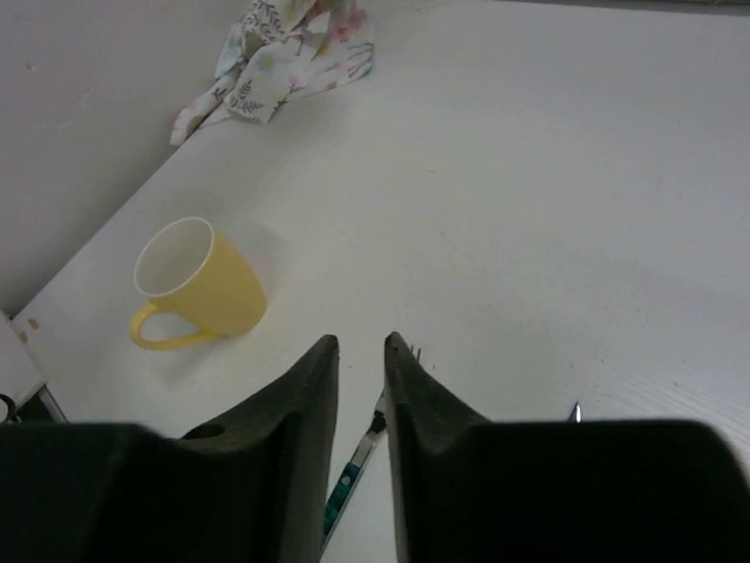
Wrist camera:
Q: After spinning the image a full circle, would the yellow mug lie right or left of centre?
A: left
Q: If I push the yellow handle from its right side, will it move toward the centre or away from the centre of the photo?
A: away from the centre
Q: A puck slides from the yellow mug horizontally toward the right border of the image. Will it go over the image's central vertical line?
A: yes
